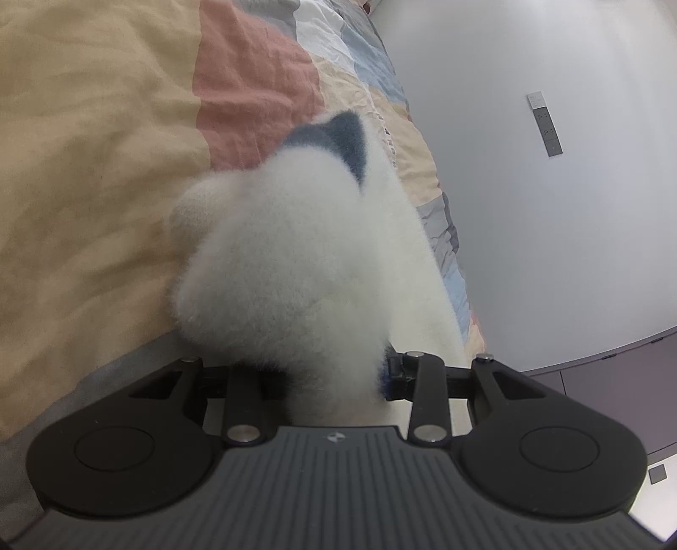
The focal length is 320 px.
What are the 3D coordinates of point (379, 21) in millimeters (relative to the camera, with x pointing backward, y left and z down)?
(-1441, -246, -1429)

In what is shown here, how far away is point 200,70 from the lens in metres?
0.164

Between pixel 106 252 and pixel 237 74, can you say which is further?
pixel 237 74

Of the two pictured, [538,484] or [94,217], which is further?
[94,217]

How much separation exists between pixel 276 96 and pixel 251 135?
6.0cm

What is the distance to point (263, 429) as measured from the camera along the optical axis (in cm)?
6.3

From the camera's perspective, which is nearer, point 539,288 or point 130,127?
point 130,127

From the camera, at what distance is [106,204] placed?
4.19 inches

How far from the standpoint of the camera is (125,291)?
112mm

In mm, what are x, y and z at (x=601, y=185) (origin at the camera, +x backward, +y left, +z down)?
(-1214, -1416, -432)

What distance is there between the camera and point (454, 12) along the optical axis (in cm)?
125.1

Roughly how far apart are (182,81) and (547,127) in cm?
174.7

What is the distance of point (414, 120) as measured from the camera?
1.574m

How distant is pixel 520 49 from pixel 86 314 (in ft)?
6.330

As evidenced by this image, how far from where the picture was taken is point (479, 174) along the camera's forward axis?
1.523m

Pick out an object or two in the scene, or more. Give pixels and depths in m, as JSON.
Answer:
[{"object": "plain white wall", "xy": [550, 212], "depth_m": 1.404}, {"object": "fluffy white garment", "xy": [292, 262], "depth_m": 0.093}, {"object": "switch panel", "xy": [546, 123], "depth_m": 1.270}, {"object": "patchwork bedspread", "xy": [97, 148], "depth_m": 0.097}]

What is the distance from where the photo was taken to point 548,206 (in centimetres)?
140.0

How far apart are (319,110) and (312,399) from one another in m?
0.293
